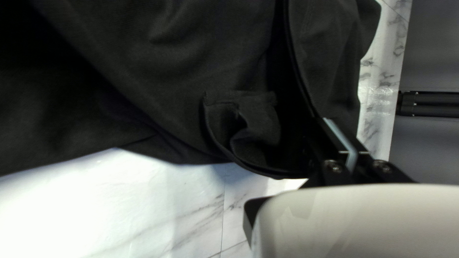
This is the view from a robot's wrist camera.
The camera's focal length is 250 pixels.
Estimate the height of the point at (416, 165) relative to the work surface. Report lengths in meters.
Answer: 0.044 metres
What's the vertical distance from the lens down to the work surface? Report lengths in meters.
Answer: 0.155 metres
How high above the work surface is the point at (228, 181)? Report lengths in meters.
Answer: 0.000 metres
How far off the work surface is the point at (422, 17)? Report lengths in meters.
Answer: 0.015 metres
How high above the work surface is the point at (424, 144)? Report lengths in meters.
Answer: 0.051 metres
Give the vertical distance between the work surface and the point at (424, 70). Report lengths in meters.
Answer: 0.031 metres
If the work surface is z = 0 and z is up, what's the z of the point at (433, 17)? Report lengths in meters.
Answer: 0.032 metres
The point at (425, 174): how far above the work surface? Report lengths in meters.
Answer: 0.060 metres
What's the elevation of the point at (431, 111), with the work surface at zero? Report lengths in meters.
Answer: 0.054 metres
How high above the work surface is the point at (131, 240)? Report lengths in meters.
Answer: 0.000 metres
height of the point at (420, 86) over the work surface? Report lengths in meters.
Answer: 0.029 metres
